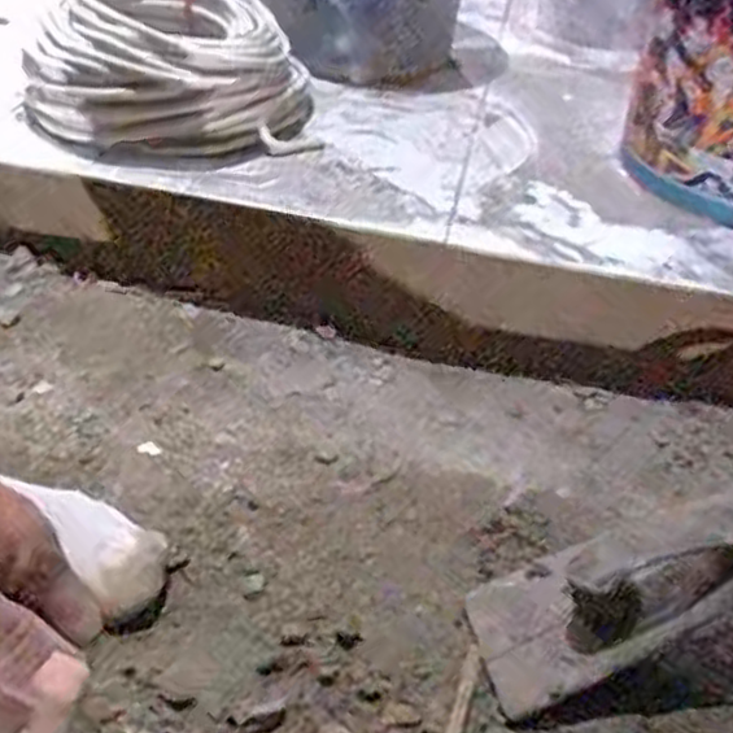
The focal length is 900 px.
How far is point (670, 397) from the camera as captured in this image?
91.7cm

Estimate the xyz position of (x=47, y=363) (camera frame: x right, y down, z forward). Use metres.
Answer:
(-0.313, -0.004, 0.899)

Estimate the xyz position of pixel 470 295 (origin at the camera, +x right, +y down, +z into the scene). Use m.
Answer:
(0.107, -0.074, 0.919)

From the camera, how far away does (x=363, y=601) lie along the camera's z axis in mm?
720

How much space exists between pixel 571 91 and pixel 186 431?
74.2 centimetres

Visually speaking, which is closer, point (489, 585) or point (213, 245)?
point (489, 585)

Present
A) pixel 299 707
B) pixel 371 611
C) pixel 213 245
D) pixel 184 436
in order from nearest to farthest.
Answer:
1. pixel 299 707
2. pixel 371 611
3. pixel 184 436
4. pixel 213 245

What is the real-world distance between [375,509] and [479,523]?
0.293ft

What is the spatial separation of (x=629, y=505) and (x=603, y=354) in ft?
0.587

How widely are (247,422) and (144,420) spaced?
96mm

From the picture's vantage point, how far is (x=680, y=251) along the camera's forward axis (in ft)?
3.013

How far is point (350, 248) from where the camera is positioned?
3.020 feet

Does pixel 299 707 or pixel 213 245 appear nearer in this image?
pixel 299 707

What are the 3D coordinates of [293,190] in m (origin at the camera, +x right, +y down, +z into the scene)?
(-0.076, -0.187, 0.947)

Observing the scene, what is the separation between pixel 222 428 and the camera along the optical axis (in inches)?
33.69

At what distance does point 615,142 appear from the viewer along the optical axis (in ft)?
3.583

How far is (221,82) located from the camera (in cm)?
92.4

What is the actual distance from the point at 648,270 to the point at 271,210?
38.2cm

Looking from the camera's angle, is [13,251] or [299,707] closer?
[299,707]

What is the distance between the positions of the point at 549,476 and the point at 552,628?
0.593 feet

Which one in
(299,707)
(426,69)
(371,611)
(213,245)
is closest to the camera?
(299,707)

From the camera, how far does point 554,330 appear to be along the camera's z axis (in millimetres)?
918

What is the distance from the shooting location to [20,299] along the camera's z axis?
37.59 inches
